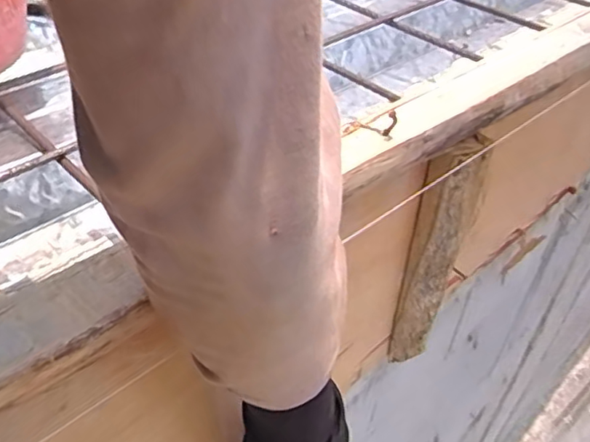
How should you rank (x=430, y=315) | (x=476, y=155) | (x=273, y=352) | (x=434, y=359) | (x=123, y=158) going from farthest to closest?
(x=434, y=359) → (x=430, y=315) → (x=476, y=155) → (x=273, y=352) → (x=123, y=158)

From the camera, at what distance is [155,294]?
0.841ft

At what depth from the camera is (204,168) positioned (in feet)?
0.594

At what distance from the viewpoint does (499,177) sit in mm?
717

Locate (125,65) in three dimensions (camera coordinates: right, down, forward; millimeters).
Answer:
(-44, -40, 149)

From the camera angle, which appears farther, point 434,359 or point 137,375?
point 434,359

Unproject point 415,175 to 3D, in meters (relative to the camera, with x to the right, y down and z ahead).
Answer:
(0.105, -0.039, 0.504)

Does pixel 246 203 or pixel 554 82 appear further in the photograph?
pixel 554 82

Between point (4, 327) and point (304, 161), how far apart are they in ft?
0.544

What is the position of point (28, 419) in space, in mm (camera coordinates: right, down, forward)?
(-146, 109, 317)

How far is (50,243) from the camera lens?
0.484 meters

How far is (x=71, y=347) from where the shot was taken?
263 millimetres

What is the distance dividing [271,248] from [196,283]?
39mm

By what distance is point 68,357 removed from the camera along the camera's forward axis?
0.265 m

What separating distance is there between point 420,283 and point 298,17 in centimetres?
48.4

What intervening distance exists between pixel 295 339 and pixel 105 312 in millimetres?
92

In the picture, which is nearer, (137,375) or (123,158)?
(123,158)

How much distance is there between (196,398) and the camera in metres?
0.428

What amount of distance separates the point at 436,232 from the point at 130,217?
40.4cm

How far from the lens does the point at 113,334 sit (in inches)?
11.15

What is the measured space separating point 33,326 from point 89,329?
0.024m

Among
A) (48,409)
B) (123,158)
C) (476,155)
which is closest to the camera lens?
(123,158)

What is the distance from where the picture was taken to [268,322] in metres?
0.235
